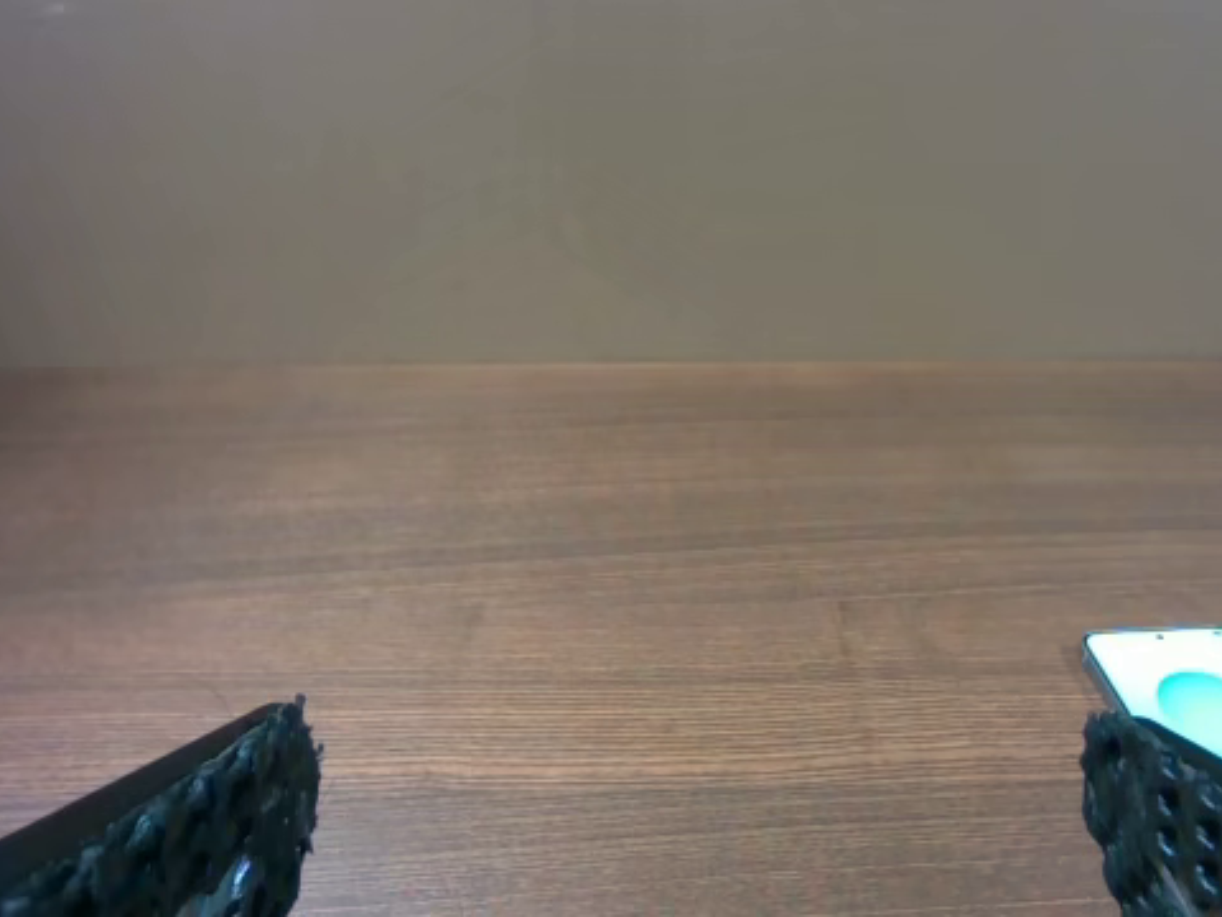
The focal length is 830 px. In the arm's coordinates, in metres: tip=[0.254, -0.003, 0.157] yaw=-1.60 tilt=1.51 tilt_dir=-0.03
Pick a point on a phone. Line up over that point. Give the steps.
Phone: at (1182, 676)
Where the gripper would land: below the picture
Offset right in the picture ~ 0.194 m
Offset up in the picture ~ 0.183 m
Picture right, in the arm's axes = (cos(yaw), sin(yaw)) = (cos(-1.60), sin(-1.60)) = (-0.029, -1.000)
Picture up, in the arm's axes = (-sin(yaw), cos(yaw)) = (1.000, -0.029)
Move = offset right * picture right + offset up * picture up = 0.194 * (-0.029, -1.000) + 0.183 * (1.000, -0.029) = (0.177, -0.199) m
Target = tip + move = (0.254, -0.003) + (0.177, -0.199) = (0.431, -0.202) m
Length of the move = sqrt(0.177**2 + (-0.199)**2) = 0.266 m
Already lined up (within 0.02 m)? 0.266 >= 0.02, so no
